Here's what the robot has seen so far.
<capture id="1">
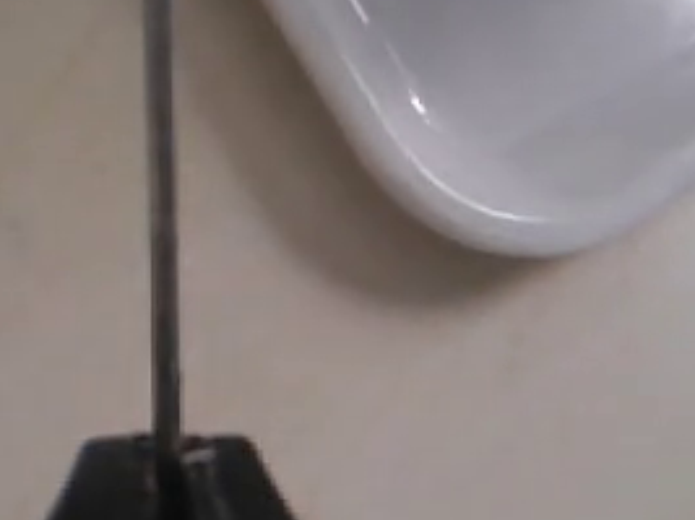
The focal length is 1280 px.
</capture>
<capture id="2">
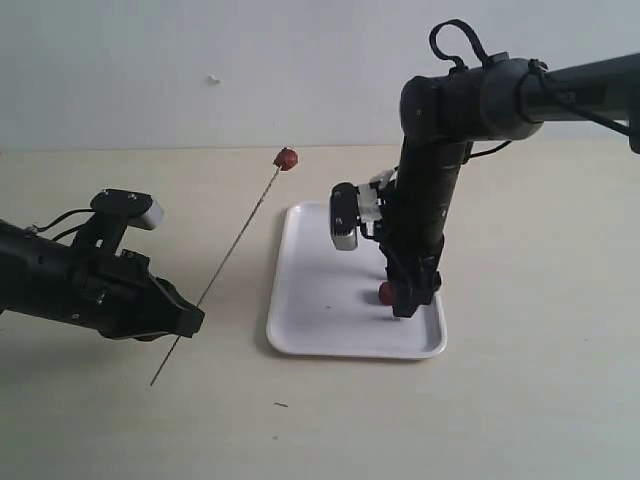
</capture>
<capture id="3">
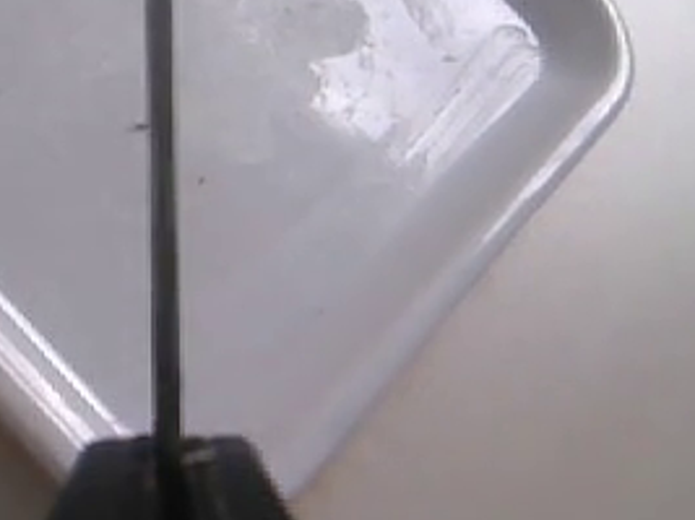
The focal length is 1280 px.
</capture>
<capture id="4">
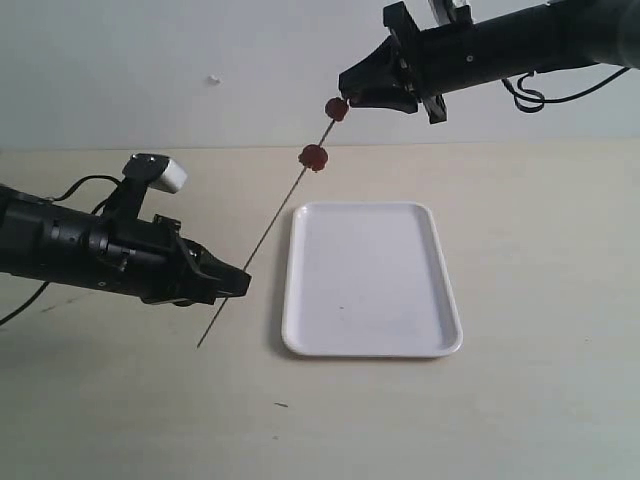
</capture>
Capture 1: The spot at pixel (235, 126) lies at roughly 19.2 centimetres from the camera.
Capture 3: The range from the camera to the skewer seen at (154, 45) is 25.7 centimetres.
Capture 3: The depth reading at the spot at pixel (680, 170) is 32.7 centimetres.
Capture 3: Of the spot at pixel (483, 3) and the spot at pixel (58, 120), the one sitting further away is the spot at pixel (483, 3).
